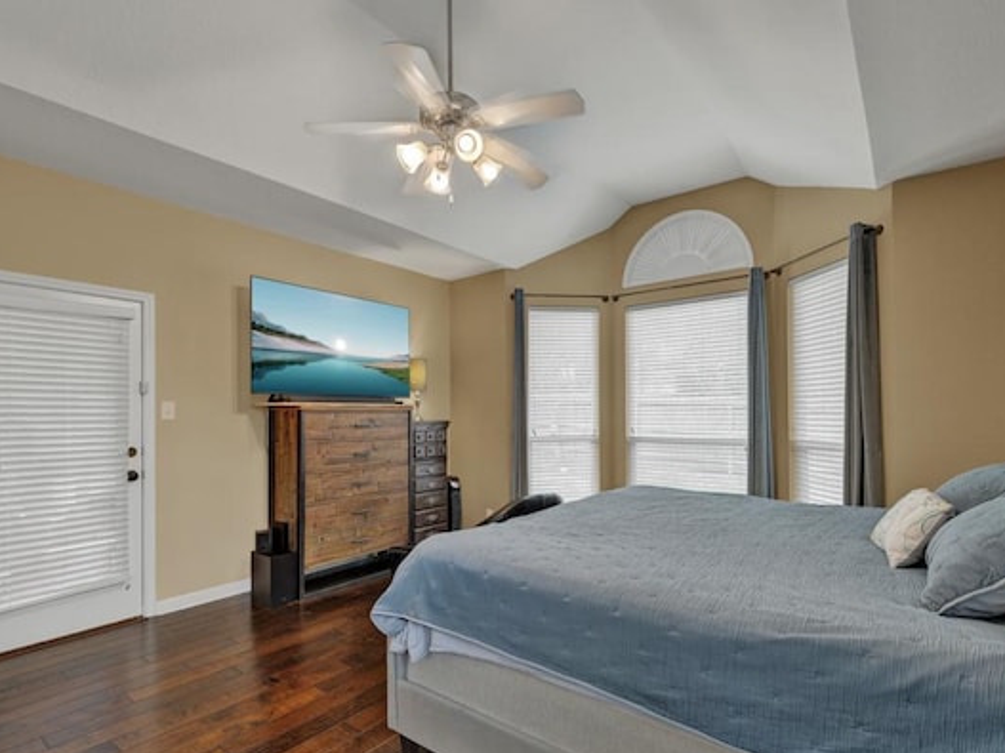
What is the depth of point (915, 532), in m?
1.796
